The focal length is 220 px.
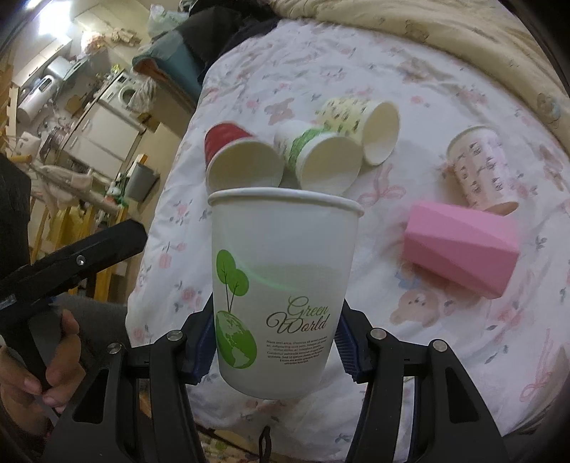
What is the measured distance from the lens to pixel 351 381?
14.4cm

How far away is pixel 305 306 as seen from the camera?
7.2 cm

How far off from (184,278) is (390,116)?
305 millimetres

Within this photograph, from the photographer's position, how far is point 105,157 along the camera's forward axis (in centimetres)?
173.8

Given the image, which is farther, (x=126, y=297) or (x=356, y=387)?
(x=126, y=297)

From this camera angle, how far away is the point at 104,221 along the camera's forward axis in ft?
5.465

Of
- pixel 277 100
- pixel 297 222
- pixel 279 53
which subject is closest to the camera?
pixel 297 222

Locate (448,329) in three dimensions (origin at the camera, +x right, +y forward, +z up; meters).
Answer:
(0.141, 0.126, -0.076)

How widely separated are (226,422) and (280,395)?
167mm

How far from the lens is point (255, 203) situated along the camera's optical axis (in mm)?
69

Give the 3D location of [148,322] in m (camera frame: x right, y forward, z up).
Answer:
(-0.172, 0.244, -0.115)

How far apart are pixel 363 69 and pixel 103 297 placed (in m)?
1.654

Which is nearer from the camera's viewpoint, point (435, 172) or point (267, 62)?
point (435, 172)

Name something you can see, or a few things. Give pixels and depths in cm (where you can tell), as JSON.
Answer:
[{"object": "red ribbed cup", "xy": [228, 150], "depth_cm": 19.8}, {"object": "green-and-white cup", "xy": [321, 160], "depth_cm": 18.6}, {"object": "bed", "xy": [507, 362]}, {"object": "pale printed cup", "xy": [481, 167]}, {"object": "yellow patterned cup", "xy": [360, 121], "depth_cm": 17.2}, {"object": "pink faceted cup", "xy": [460, 249], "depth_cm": 11.3}]

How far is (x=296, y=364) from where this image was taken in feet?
0.250

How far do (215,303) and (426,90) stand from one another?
0.370m

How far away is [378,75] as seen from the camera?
0.258m

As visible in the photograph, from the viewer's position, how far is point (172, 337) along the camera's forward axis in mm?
73
